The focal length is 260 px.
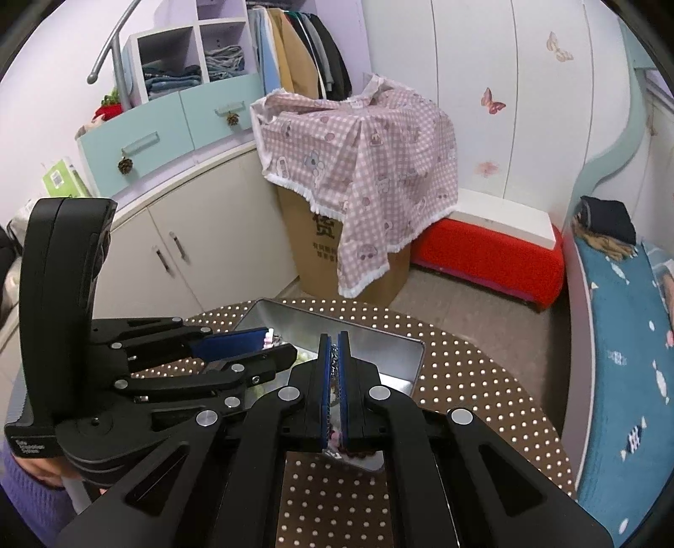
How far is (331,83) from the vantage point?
99.9 cm

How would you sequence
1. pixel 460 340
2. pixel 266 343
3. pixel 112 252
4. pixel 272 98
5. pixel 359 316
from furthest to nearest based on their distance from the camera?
pixel 272 98 → pixel 112 252 → pixel 359 316 → pixel 460 340 → pixel 266 343

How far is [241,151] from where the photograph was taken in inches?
32.20

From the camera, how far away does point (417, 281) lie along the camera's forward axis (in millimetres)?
1304

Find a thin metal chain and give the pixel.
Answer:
(333, 366)

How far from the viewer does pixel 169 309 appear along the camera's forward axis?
2.529 ft

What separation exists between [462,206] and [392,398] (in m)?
1.20

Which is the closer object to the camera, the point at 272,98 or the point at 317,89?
the point at 272,98

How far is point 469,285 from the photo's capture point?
1.22 metres

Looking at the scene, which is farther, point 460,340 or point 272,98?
point 272,98

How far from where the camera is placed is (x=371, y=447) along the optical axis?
65 mm

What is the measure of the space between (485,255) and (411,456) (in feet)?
3.89

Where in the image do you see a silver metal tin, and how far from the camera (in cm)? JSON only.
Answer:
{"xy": [378, 341], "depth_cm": 18.5}

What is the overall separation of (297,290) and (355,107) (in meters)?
0.95

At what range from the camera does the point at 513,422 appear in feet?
0.52

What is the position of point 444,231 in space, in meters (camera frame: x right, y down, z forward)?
(0.506, -0.225, 1.075)

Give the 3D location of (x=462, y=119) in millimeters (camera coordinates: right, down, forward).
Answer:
(644, -798, 981)

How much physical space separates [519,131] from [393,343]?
1.31 meters

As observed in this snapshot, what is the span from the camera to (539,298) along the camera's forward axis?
939 millimetres
